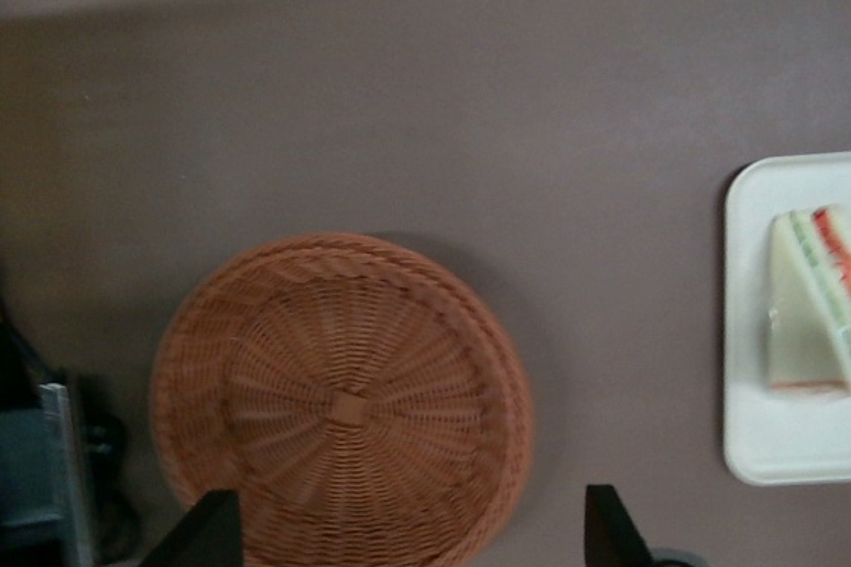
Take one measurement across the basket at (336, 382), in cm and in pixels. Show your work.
Real span ≈ 28.9 cm
Opposite edges: (208, 279), (478, 549)
Span in pixels = √((478 - 208)² + (549 - 279)²) = 382 px
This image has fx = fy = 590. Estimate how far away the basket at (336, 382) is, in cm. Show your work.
Distance from the camera = focal length × real span / span in pixels = 590 × 28.9 / 382 = 44.6 cm
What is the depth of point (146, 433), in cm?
51.4
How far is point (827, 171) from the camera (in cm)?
44.4
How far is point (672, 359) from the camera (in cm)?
48.0
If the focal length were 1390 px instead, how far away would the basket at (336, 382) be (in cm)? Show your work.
Distance from the camera = focal length × real span / span in pixels = 1390 × 28.9 / 382 = 105.2 cm
